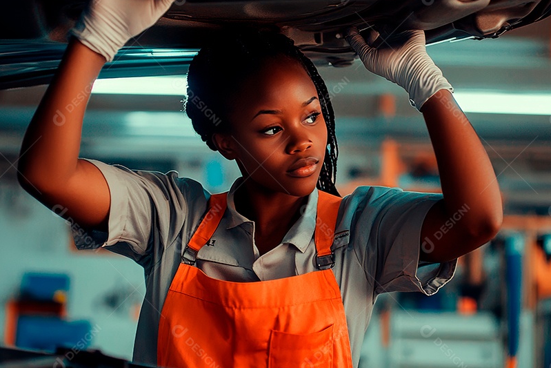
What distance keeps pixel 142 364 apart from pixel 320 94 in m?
0.59

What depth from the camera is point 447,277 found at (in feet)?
3.76

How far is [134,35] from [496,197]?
24.0 inches

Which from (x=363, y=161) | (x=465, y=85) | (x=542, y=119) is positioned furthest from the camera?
(x=363, y=161)

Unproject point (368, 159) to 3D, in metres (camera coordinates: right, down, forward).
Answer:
(1.17, -0.31, 8.37)

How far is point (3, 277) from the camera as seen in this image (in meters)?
8.81

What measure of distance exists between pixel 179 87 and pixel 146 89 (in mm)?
363

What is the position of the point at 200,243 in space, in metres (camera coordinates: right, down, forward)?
(-0.14, 0.11, 1.21)

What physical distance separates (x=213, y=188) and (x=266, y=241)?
6097mm

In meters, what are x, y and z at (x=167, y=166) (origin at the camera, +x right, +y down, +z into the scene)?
(-1.39, -0.22, 8.54)

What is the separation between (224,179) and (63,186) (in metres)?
6.19

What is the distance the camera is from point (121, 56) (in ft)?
3.86

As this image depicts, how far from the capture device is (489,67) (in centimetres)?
505

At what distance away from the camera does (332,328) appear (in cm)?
111

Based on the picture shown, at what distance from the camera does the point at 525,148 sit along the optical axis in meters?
7.11

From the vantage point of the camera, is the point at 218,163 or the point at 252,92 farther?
the point at 218,163

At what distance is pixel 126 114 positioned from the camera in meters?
6.12

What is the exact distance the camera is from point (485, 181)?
3.44ft

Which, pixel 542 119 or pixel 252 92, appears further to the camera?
pixel 542 119

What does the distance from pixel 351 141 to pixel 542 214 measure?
364cm

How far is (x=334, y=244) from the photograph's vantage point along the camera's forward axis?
3.86 ft

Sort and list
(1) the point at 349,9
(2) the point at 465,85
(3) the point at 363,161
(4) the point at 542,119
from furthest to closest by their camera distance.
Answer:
(3) the point at 363,161, (4) the point at 542,119, (2) the point at 465,85, (1) the point at 349,9
